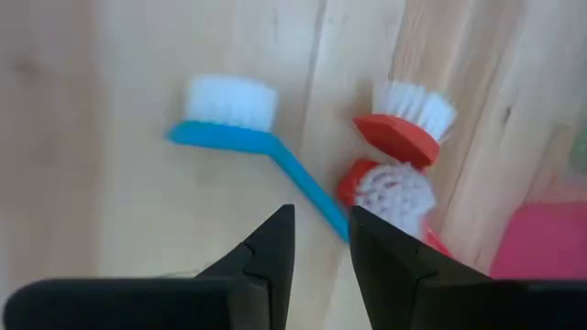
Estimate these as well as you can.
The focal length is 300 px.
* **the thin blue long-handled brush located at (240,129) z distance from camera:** 15.0cm
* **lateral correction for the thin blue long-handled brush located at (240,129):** left
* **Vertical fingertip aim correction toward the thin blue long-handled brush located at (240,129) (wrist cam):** up
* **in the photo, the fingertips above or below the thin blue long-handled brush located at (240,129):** below
